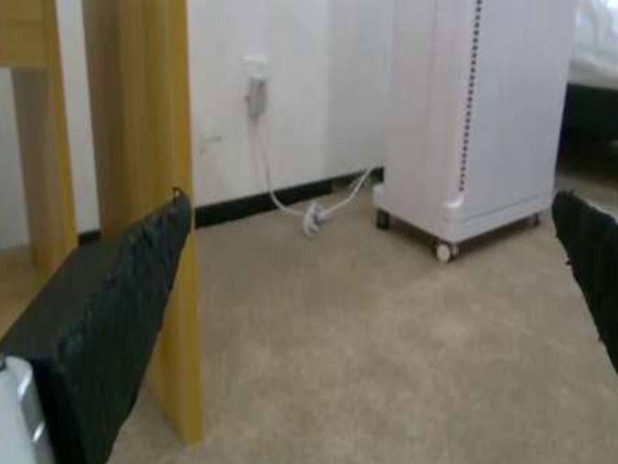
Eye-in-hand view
Depth reading at the spot at <497, 118> in metres?
1.15 metres
Quick sanity check: the spot at <220, 31> more than 3 metres out from the camera? Answer yes or no.
no
What depth does the camera see the spot at <577, 144> at in metres?
2.52 metres
